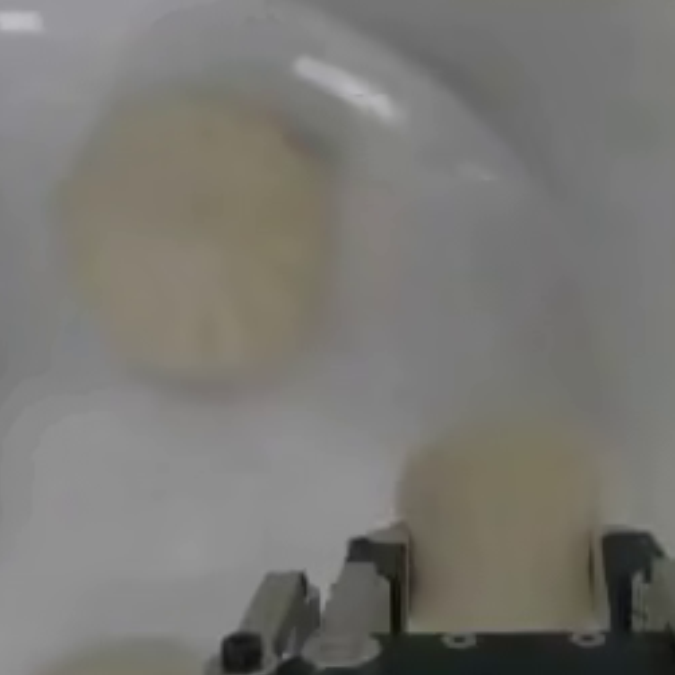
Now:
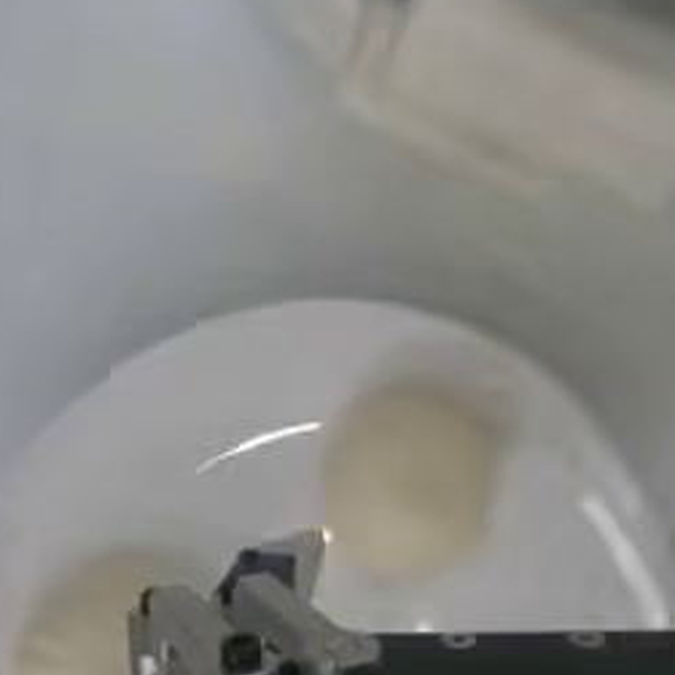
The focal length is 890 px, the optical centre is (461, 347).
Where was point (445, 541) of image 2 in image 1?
[281, 306]
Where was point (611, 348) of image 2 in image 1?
[469, 2]
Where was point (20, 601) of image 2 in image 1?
out of view
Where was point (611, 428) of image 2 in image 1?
[493, 117]
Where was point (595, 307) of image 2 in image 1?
out of view
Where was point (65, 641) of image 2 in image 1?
out of view
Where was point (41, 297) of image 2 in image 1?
out of view
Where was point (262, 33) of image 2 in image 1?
out of view
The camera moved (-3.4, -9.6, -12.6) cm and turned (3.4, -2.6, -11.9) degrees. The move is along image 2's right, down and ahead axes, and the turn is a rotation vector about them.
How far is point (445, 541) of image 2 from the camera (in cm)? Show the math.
In image 1: (281, 306)
Lens distortion: small
Corrected for the turn = (281, 306) rotated by (-3.4, 2.6, 11.9) degrees = (329, 327)
Disparity in y = 327 - 541 = -214 px
Pixels from centre = 327 - 347 = -20 px
Depth = (focal length * move down - pixels from centre * move ahead) / disparity = (890 * (-9.6) - (-20) * (-12.6)) / (-214) = (-8544 - 252) / (-214) = -8796 / (-214) = 41.1 cm
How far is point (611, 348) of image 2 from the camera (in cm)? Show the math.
In image 1: (469, 2)
Lens distortion: small
Corrected for the turn = (469, 2) rotated by (-3.4, 2.6, 11.9) degrees = (573, 73)
Disparity in y = 73 - 348 = -275 px
Pixels from centre = 73 - 347 = -274 px
Depth = (focal length * move down - pixels from centre * move ahead) / disparity = (890 * (-9.6) - (-274) * (-12.6)) / (-275) = (-8544 - 3452.4) / (-275) = -11996.4 / (-275) = 43.6 cm
